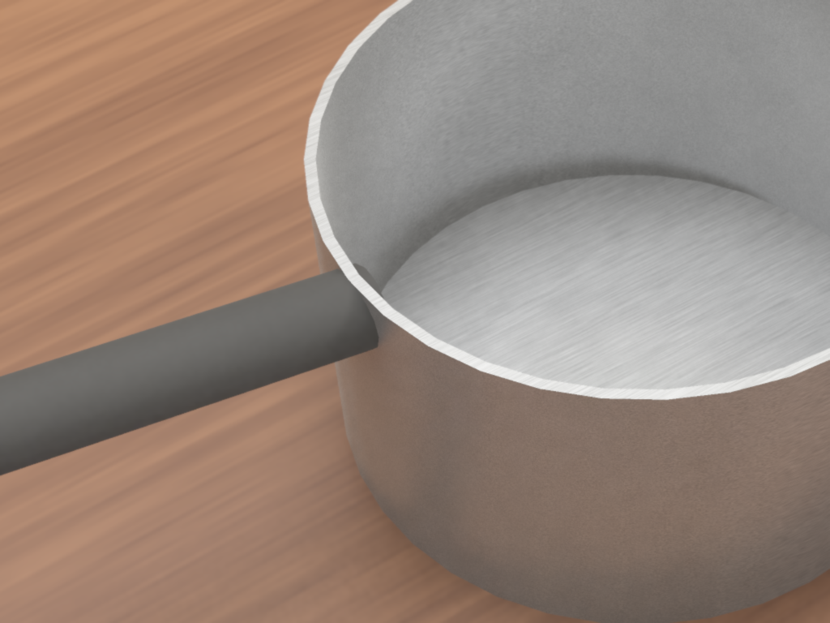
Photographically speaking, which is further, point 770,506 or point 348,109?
point 348,109

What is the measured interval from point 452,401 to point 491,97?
5.68 inches

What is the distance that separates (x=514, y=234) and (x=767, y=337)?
8.4cm

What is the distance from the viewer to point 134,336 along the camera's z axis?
559 millimetres

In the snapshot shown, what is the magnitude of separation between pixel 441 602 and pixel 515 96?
0.512 ft

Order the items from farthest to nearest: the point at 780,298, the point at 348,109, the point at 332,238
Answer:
the point at 780,298, the point at 348,109, the point at 332,238

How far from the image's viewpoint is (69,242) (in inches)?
28.55

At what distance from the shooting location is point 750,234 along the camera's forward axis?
2.319ft

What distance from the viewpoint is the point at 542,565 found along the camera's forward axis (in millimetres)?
609

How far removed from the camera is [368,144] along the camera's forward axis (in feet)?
2.164

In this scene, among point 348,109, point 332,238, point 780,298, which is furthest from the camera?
point 780,298

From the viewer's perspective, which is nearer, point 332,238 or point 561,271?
point 332,238

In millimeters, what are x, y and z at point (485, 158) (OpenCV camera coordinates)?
(21, -45, 707)

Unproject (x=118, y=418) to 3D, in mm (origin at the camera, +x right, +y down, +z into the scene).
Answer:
(-68, 25, 550)

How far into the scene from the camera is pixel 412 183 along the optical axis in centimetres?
69.1

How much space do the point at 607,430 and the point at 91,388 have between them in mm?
121

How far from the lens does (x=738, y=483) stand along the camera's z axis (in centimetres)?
57.9

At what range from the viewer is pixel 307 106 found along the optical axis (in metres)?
0.760

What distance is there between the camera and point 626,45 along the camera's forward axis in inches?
27.11

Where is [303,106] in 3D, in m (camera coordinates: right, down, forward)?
(-0.036, -0.065, 0.760)

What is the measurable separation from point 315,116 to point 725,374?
14.3 centimetres

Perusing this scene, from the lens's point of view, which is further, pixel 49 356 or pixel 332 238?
pixel 49 356

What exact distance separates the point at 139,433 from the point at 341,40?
0.563 ft
